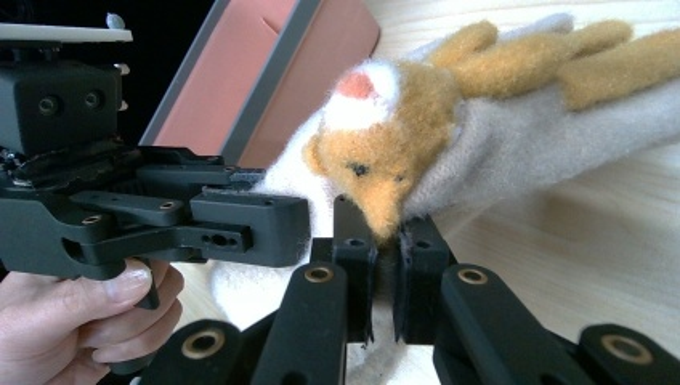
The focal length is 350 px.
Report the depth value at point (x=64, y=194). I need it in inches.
5.3

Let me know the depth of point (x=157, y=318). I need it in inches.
6.8

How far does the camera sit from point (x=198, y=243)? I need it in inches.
4.7

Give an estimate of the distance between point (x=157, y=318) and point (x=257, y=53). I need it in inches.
13.4

